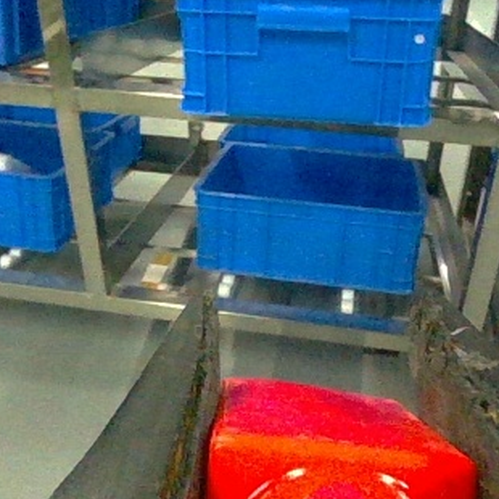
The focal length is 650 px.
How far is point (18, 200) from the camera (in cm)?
124.7
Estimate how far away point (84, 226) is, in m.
1.092
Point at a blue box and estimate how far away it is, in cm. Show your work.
Location: (325, 218)
Endpoints: (197, 201), (422, 228)
Size in the image = √((422 - 197)² + (228 - 201)²) = 227 px
Real size ≈ 40.4 cm
Depth = focal length · real size / size in the image = 650 · 40.4 / 227 = 115.7 cm
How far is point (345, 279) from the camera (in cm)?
120.2
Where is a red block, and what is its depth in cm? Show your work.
Location: (317, 470)
Endpoints: (208, 466), (474, 466)
Size in the image = 474 - 208 = 266 px
Real size ≈ 2.8 cm
Depth = focal length · real size / size in the image = 650 · 2.8 / 266 = 6.8 cm
